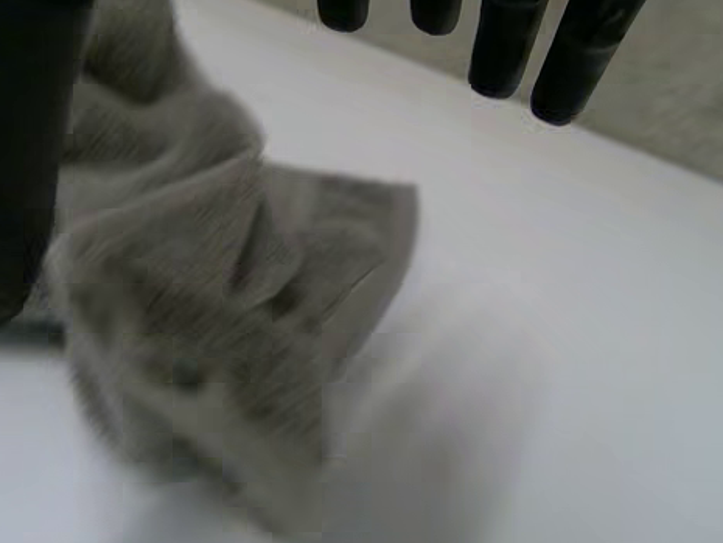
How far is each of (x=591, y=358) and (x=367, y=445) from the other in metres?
0.168

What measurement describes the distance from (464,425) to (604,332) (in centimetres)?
14.2

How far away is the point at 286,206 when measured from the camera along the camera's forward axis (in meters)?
0.369

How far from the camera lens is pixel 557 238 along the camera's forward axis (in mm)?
506

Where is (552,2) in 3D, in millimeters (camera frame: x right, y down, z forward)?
(208, -294, 674)

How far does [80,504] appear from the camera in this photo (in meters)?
0.268

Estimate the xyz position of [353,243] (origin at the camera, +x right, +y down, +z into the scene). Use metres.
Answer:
(-0.005, -0.016, 0.349)

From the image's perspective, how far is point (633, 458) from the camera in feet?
1.148

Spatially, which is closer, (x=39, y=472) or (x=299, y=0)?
(x=39, y=472)

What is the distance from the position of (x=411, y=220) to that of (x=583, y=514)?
18.7 centimetres

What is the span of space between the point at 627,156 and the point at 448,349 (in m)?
0.399

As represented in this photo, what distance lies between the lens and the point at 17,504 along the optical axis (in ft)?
0.856

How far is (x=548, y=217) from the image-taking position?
0.530 m

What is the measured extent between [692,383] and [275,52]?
1.821 feet

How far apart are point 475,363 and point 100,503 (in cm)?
22.1

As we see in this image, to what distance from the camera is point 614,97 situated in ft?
2.232

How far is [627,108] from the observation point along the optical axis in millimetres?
678

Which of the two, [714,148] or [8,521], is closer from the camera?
[8,521]

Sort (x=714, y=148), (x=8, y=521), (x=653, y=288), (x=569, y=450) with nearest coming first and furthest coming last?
(x=8, y=521) → (x=569, y=450) → (x=653, y=288) → (x=714, y=148)

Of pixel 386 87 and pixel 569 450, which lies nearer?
pixel 569 450

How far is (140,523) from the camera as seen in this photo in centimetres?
26.8

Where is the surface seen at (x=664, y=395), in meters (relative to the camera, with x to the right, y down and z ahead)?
(0.185, 0.076, 0.391)

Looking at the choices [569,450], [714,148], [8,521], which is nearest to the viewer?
[8,521]
